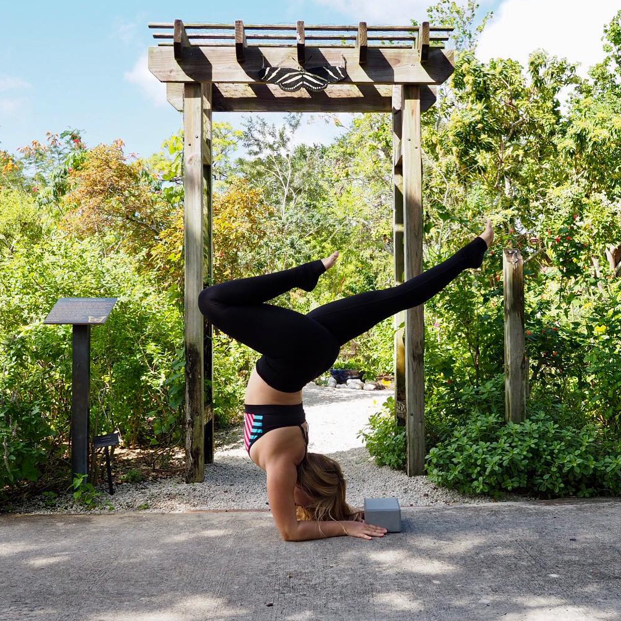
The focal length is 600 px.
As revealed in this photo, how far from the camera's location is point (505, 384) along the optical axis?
3793 mm

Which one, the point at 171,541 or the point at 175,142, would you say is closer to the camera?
the point at 171,541

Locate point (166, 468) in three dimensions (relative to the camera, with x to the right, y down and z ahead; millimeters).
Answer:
(-1095, 1198, 4569)

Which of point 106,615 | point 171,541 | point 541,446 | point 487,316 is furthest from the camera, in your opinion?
point 487,316

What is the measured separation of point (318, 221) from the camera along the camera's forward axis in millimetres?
17664

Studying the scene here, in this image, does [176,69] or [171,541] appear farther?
[176,69]

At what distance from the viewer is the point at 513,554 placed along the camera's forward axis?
2.55m

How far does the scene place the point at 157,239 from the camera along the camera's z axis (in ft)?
32.0

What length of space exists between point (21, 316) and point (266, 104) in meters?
2.43

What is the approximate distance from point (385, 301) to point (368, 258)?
13968mm

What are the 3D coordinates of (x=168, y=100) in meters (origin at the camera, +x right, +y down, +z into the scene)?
(-0.99, -1.47, 4.20)

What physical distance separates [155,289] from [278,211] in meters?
16.6

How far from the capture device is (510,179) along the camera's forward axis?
1200 centimetres

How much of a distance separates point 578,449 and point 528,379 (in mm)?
739

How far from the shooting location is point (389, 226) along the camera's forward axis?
1458 centimetres

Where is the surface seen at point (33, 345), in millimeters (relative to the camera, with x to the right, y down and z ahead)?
(-1814, 228, 3920)

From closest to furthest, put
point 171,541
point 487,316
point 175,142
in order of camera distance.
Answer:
point 171,541, point 487,316, point 175,142

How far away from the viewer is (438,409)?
446cm

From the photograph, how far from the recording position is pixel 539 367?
4.25m

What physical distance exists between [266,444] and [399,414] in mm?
2194

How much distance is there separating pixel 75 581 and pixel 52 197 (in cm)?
1518

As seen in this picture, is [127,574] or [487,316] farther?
[487,316]

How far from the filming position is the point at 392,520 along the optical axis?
2.84m
